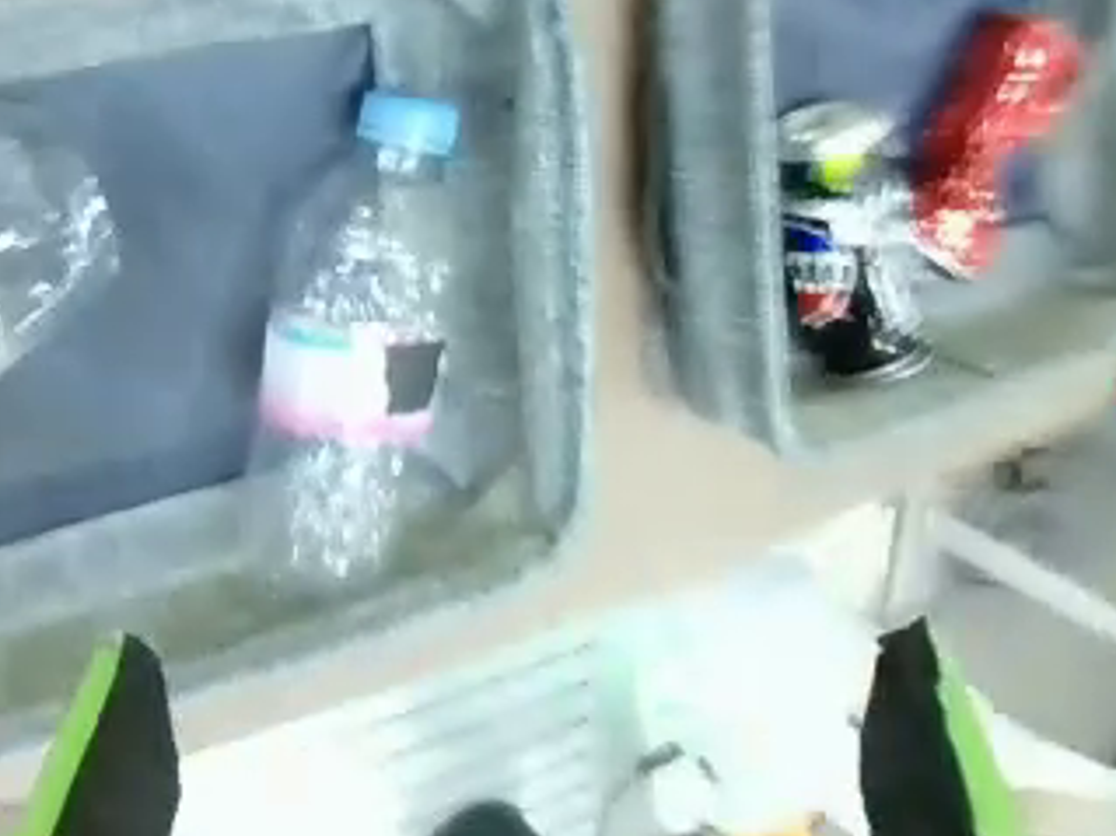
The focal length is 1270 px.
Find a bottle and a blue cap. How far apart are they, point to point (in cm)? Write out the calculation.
Bottle: pixel (358, 320), depth: about 41.1 cm
Blue cap: pixel (390, 120), depth: about 41.4 cm
Offset across the image: about 6.7 cm
Depth offset = 41.4 - 41.1 = 0.3 cm
Straight-line distance = sqrt(offset across the image^2 + depth offset^2) = sqrt(6.7^2 + 0.3^2) = 6.7 cm
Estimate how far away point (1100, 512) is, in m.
2.541
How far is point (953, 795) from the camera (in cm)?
11.0
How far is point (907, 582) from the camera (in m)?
2.234
